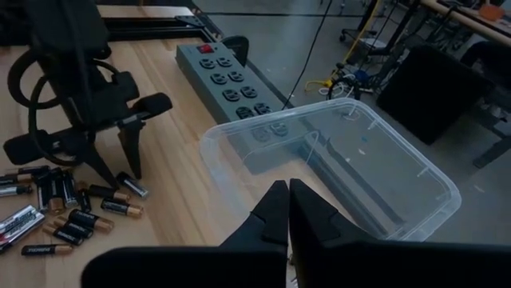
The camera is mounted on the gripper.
L/R of the silver battery seen at (33, 221) w.r.t. gripper: Left
end effector to the silver battery seen at (33, 221) axial: 14.2 cm
